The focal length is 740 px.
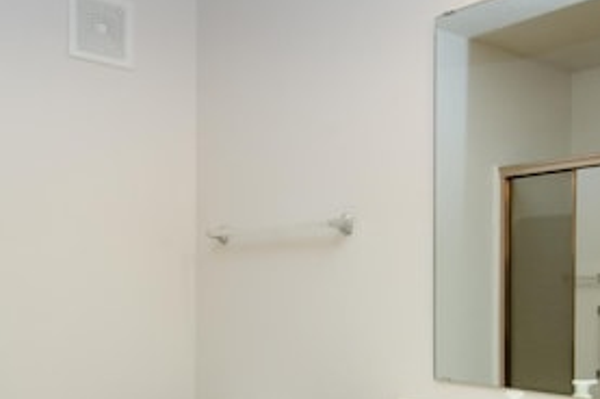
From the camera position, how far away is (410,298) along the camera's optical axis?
194cm

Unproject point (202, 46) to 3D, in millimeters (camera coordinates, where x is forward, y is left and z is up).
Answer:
(2788, 360, 550)

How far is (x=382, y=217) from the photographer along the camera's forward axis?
6.68 ft

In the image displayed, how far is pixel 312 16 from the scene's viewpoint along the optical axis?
2.32 meters

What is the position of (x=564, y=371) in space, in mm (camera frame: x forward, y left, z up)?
(1632, -584, -384)

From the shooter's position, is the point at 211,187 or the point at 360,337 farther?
the point at 211,187

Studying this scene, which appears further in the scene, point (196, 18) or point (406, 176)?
point (196, 18)

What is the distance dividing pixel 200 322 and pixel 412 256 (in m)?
1.02

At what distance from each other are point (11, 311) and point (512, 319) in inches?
59.0

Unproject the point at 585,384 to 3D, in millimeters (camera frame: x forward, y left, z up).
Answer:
(1586, -615, -401)

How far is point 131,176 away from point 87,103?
0.93 feet

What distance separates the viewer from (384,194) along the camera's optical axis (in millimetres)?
2035

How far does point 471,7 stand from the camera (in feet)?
6.15

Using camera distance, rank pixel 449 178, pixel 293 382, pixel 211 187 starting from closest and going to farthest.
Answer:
pixel 449 178 < pixel 293 382 < pixel 211 187

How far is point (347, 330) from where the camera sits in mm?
2100

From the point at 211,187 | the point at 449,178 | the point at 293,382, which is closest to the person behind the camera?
the point at 449,178

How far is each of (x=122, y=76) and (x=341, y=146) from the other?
89 centimetres

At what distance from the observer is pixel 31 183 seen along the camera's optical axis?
7.76ft

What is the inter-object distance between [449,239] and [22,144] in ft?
4.51

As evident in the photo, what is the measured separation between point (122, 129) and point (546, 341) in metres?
1.59

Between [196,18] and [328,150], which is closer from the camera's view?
[328,150]

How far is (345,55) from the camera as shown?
2.19 metres

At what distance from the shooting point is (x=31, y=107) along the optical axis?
94.3 inches
